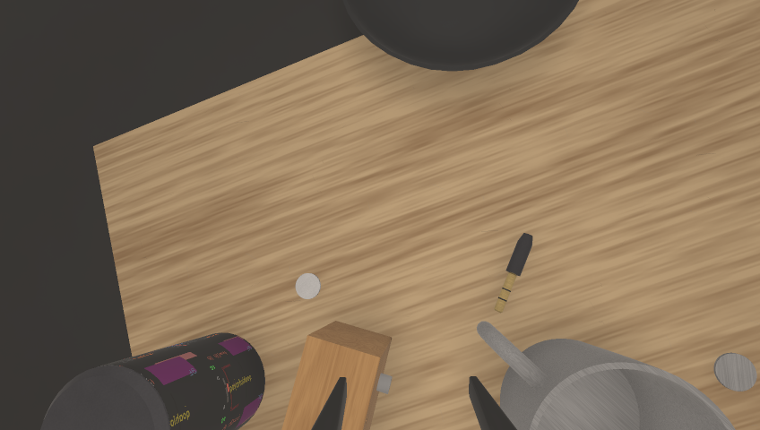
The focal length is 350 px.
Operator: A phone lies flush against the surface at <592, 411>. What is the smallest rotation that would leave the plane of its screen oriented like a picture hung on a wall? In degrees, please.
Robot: 90
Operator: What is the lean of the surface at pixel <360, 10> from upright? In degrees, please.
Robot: 38
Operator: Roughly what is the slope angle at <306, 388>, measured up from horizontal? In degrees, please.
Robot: 0
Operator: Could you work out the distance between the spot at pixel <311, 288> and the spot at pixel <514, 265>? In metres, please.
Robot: 0.156
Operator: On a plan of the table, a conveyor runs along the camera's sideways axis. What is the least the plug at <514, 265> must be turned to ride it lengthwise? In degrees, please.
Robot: 66
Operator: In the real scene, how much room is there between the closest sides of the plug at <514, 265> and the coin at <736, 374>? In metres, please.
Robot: 0.135
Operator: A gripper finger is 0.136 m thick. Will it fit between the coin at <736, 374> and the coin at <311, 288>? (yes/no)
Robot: yes
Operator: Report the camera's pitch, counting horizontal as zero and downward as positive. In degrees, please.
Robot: 78
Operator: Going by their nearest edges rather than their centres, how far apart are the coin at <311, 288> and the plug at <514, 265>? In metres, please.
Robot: 0.133
